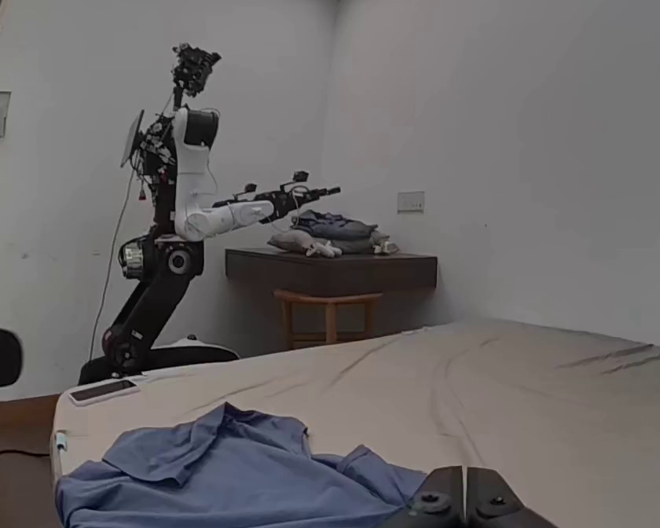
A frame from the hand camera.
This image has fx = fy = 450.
Give me the depth of the spot at pixel (456, 411). Roughly is fine. Spell it out.

seventy-eight centimetres

distance from the spot at pixel (642, 67) to the spot at pixel (305, 236)? Roughly is fine. Spell it out.

one hundred forty-four centimetres

Distance from camera to the spot at pixel (247, 249): does it exceed 110 centimetres?

yep

At what distance from the camera does the spot at pixel (155, 503) appear? Roughly is fine. Spell it out.

fifty-one centimetres

Which is closer to the camera if you compare the spot at pixel (235, 295) and the spot at pixel (305, 236)?

the spot at pixel (305, 236)

What's the depth of the spot at pixel (642, 67) in this frame? Roughly is fine. Spell it out.

one hundred eleven centimetres

Tell me the distance from the viewpoint to the spot at pixel (405, 230). Roughly is fine. Spell it out.

two hundred five centimetres

How far is the spot at pixel (235, 295) located from the spot at pixel (405, 230)? Roughly is fine. Spell it out.

ninety-eight centimetres

